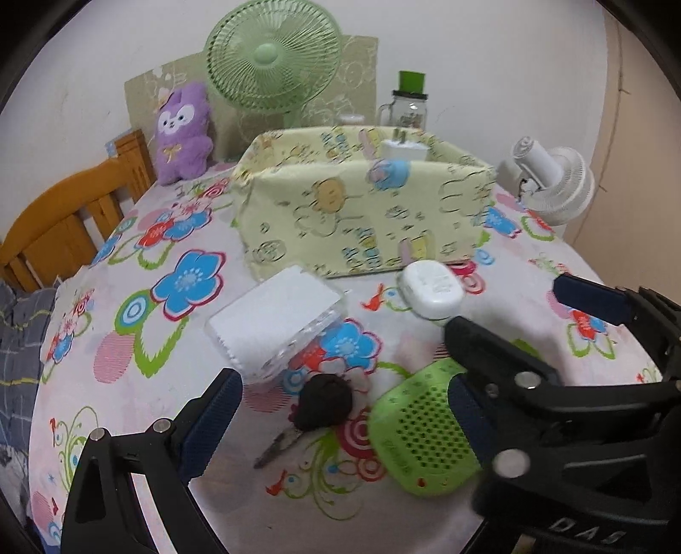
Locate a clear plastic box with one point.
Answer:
(277,324)

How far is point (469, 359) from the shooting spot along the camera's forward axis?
81 millimetres

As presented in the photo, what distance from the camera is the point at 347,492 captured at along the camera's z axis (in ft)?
0.364

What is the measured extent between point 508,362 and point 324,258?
0.154 m

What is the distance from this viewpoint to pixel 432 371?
153 millimetres

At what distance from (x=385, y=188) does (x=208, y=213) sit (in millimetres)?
267

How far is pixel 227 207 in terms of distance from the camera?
0.319 meters

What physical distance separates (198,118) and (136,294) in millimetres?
392

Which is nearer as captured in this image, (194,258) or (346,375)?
(346,375)

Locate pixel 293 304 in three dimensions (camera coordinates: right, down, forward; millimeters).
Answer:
(-31, 4, 162)

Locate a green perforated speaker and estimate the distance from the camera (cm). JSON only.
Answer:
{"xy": [422, 431], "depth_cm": 12.7}

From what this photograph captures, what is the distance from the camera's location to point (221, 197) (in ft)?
1.137

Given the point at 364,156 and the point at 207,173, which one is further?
the point at 207,173

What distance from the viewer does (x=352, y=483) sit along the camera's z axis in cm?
11.4

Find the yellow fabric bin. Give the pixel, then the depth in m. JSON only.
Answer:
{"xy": [362, 213], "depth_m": 0.171}

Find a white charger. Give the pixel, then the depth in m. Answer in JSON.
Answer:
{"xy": [402, 149], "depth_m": 0.219}

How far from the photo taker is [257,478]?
0.374 ft

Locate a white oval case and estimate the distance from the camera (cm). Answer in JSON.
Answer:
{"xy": [430, 288], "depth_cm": 18.4}

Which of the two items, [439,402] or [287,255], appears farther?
[287,255]

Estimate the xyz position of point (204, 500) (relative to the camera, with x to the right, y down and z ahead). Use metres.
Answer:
(-0.079, 0.116, 0.100)

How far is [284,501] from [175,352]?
0.134 meters

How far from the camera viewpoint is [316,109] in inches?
19.20

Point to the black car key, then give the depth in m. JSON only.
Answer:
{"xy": [321, 405], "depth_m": 0.138}
